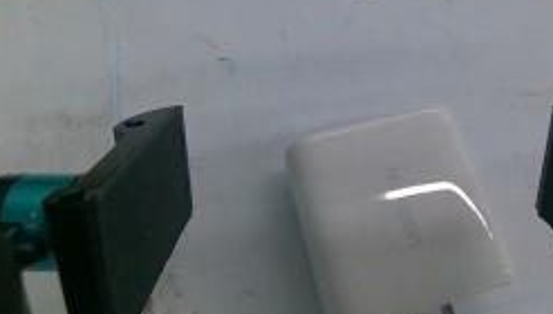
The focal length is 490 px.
Tell me the distance from the viewpoint to the spot at 345,276.
A. 25 cm
B. 12 cm
=> B. 12 cm
How far is the spot at 242,252 from me, looking through this camera?
A. 14 cm
B. 24 cm
C. 8 cm
D. 5 cm
=> A. 14 cm
Estimate how far from the lens the spot at 545,306 is.
A. 13 cm
B. 57 cm
C. 118 cm
D. 28 cm
=> A. 13 cm
Can you tell me whether the spot at 321,220 or the spot at 233,23 is closer to the camera?
A. the spot at 321,220
B. the spot at 233,23
=> A. the spot at 321,220
I'm wondering how far the spot at 321,220 is from the spot at 233,23.
A. 15 cm
B. 29 cm
C. 8 cm
D. 54 cm
=> C. 8 cm
Does the camera see the spot at 5,7 from a shorter distance than the spot at 169,241?
A. No
B. Yes
=> A. No
I'd like to know the distance between the spot at 242,252 and the spot at 169,241.
A. 3 cm
B. 5 cm
=> B. 5 cm
